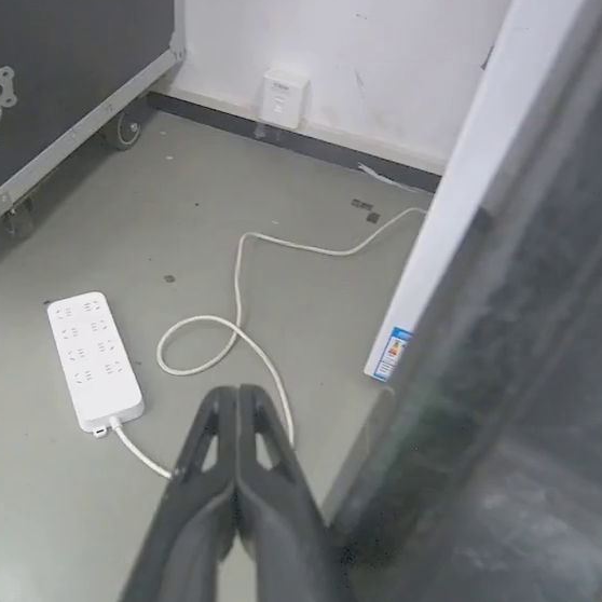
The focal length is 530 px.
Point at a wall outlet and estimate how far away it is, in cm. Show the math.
Pixel: (286, 86)
Edge pixels: (278, 127), (287, 70)
Size in pixels = sqrt((287 - 278)^2 + (127 - 70)^2) = 58 px
Real size ≈ 11.3 cm
Depth = focal length * real size / size in pixels = 530 * 11.3 / 58 = 103.3 cm
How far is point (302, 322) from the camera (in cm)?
87.2
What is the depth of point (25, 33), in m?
0.725
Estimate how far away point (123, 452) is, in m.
0.728
